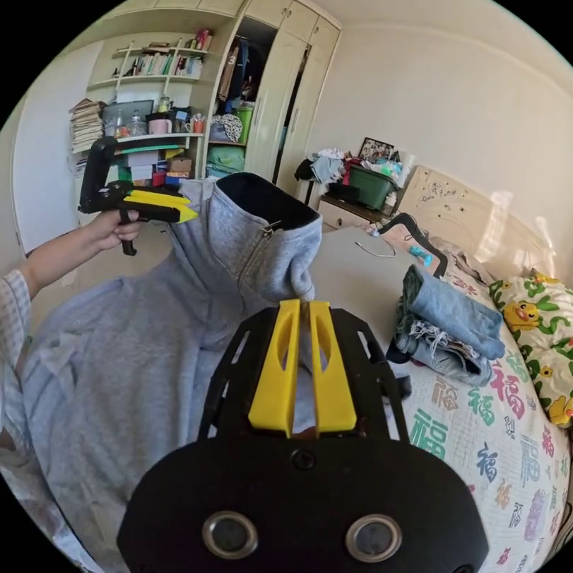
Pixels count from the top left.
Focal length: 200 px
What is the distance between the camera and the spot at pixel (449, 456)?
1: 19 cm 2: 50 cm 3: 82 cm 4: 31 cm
1
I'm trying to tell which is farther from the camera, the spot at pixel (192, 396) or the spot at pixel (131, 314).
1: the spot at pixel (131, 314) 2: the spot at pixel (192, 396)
1
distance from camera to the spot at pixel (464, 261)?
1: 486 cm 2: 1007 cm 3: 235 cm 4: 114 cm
4
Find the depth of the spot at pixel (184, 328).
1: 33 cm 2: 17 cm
1
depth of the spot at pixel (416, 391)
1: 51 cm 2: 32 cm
2
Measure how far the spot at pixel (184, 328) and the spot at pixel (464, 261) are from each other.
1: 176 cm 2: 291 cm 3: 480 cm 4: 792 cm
1
